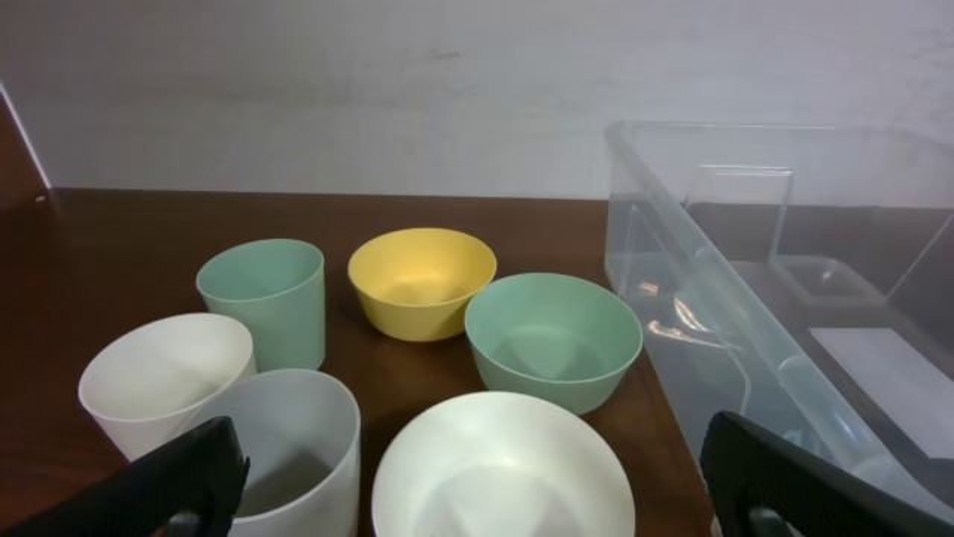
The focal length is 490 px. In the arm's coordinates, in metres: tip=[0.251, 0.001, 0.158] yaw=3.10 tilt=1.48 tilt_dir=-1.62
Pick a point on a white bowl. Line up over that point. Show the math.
White bowl: at (498, 469)
Going straight down, the gripper lands: below the image
Error right in the image ~ 0.016 m
Error up in the image ~ 0.113 m
Image right, in the arm's axes = (cos(yaw), sin(yaw)) = (cos(3.10), sin(3.10)) = (-0.999, 0.042)
Image up, in the arm's axes = (-sin(yaw), cos(yaw)) = (-0.042, -0.999)
Move = error right * image right + error up * image up = 0.016 * (-0.999, 0.042) + 0.113 * (-0.042, -0.999) = (-0.021, -0.112) m
New position = tip + move = (0.251, 0.001) + (-0.021, -0.112) = (0.230, -0.111) m
Distance to move = sqrt((-0.021)**2 + (-0.112)**2) = 0.114 m
Lined up before moving (within 0.02 m)? 0.114 >= 0.02, so no
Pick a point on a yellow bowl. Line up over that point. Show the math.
Yellow bowl: at (419, 269)
Going straight down, the gripper lands: below the image
Error right in the image ~ -0.049 m
Error up in the image ~ 0.318 m
Image right, in the arm's axes = (cos(yaw), sin(yaw)) = (cos(3.10), sin(3.10)) = (-0.999, 0.042)
Image up, in the arm's axes = (-sin(yaw), cos(yaw)) = (-0.042, -0.999)
Move = error right * image right + error up * image up = -0.049 * (-0.999, 0.042) + 0.318 * (-0.042, -0.999) = (0.036, -0.320) m
New position = tip + move = (0.251, 0.001) + (0.036, -0.320) = (0.287, -0.319) m
Distance to move = sqrt(0.036**2 + (-0.320)**2) = 0.322 m
Lined up before moving (within 0.02 m)? 0.322 >= 0.02, so no
